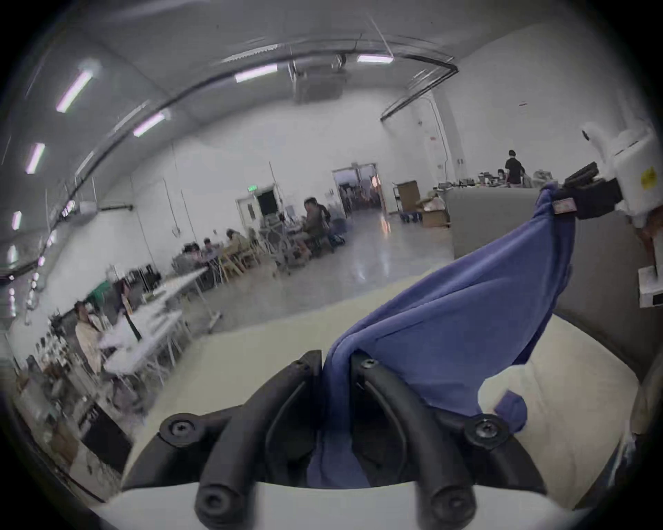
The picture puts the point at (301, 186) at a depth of 6.2 m.
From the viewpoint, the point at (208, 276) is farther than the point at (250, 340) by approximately 3.2 m.
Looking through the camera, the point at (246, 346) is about 1.0 m away.
